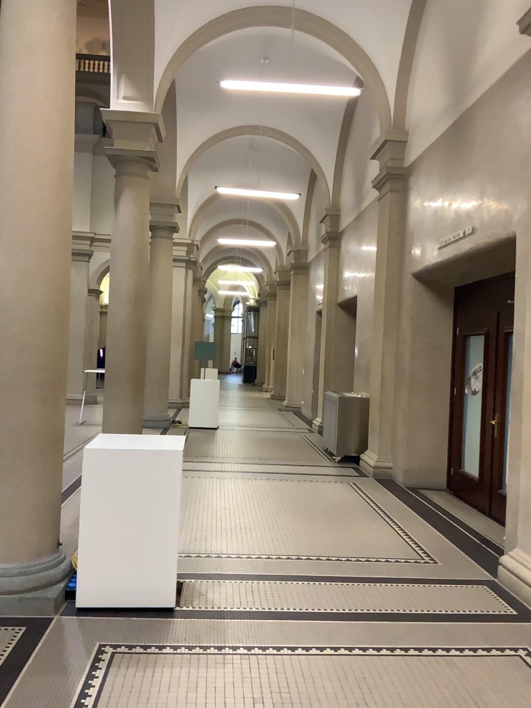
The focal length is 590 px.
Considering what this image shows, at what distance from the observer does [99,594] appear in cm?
358

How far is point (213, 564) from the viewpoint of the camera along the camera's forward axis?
14.4 feet

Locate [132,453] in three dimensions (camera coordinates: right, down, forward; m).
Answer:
(-0.82, 0.67, 3.68)

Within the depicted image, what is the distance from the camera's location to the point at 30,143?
3648 millimetres

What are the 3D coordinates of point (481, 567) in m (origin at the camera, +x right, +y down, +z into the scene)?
(1.71, 1.74, 4.65)

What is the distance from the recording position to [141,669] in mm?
2971

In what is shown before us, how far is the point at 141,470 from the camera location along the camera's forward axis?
365 centimetres

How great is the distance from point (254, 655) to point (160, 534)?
2.95ft

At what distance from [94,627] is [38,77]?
3.31 metres

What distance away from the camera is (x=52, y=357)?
376 cm

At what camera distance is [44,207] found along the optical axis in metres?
3.69

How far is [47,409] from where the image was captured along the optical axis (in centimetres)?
375

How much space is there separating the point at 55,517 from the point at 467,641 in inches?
104

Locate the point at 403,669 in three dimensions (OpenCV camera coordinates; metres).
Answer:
(0.73, 1.69, 3.08)

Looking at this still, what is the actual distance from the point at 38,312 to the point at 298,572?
257cm

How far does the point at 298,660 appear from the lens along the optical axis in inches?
123
